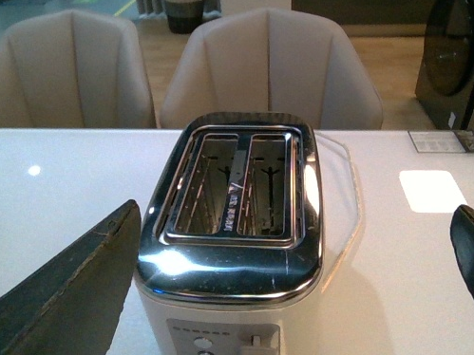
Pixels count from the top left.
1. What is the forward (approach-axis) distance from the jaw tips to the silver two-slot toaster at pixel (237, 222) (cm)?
15.3 cm in the pointing direction.
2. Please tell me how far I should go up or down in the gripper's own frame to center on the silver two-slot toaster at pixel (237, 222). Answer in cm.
It's 14.9 cm down.
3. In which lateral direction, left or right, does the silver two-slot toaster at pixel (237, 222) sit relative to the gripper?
The silver two-slot toaster at pixel (237, 222)? left.
